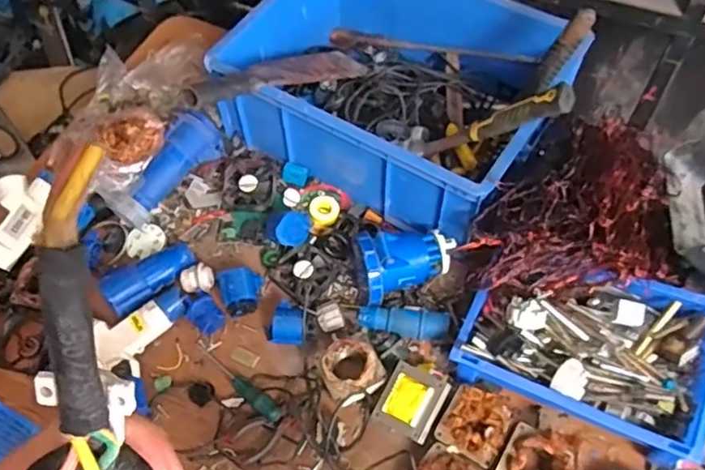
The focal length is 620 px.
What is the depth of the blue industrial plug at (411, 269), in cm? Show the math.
Endpoints: (354, 245), (456, 245)
Actual size ~ 14.7 cm
Apparent size = 456 - 354 = 102 px
Depth = focal length * actual size / apparent size = 620 * 14.7 / 102 = 89.4 cm
